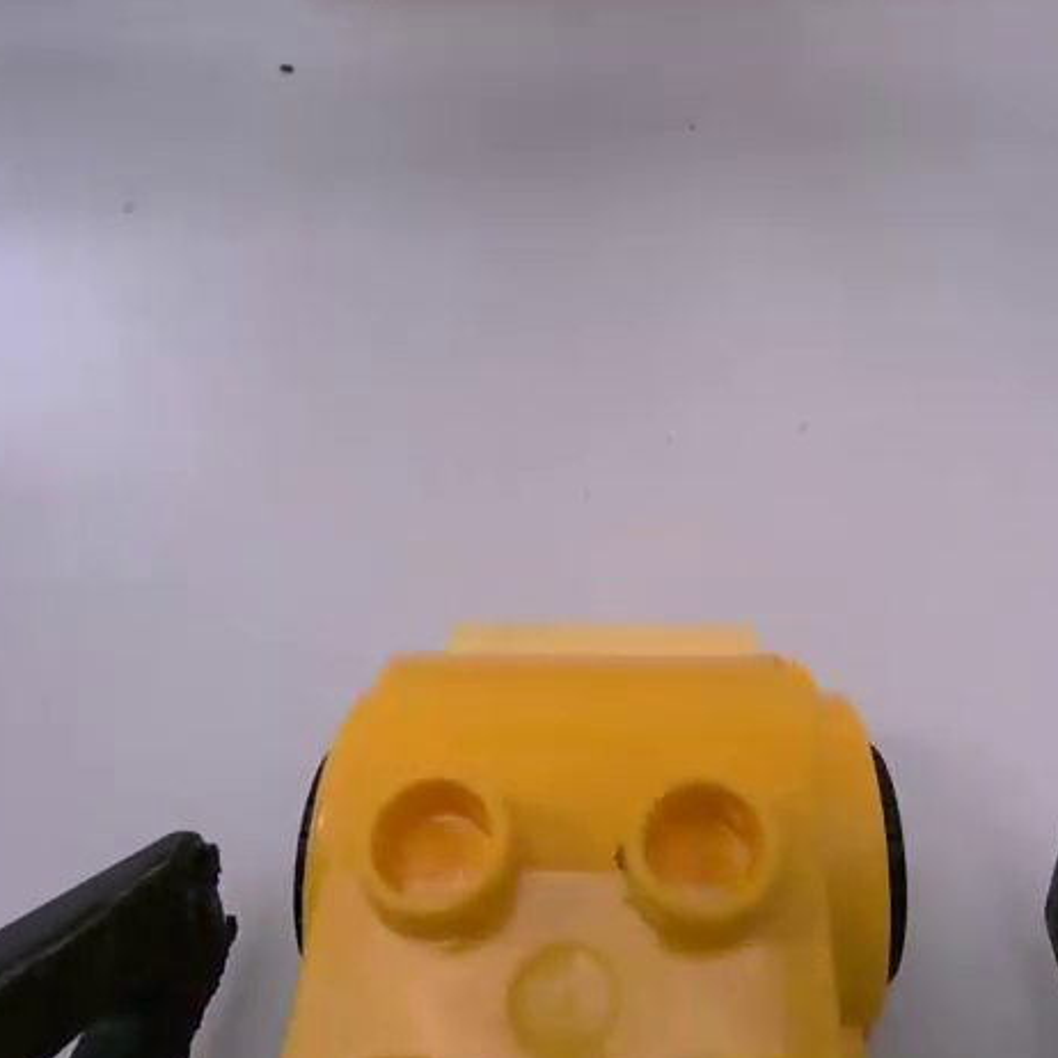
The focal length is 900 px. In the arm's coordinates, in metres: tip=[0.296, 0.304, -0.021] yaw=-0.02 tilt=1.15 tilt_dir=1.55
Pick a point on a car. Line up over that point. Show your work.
Car: at (585, 791)
Going straight down, the gripper lands at: (636, 880)
Error right in the picture ≈ -0.004 m
Error up in the picture ≈ -0.004 m
Picture right, in the arm's axes = (cos(yaw), sin(yaw)) = (cos(-0.02), sin(-0.02)) = (1.000, -0.020)
Picture up, in the arm's axes = (-sin(yaw), cos(yaw)) = (0.020, 1.000)
Move = error right × picture right + error up × picture up = -0.004 × (1.000, -0.020) + (-0.004) × (0.020, 1.000) = (-0.004, -0.004) m
Goal = tip + move = (0.296, 0.304) + (-0.004, -0.004) = (0.292, 0.300) m
Distance to move = √((-0.004)² + (-0.004)²) = 0.006 m
Lined up already (within 0.02 m)? 0.006 < 0.02, so yes
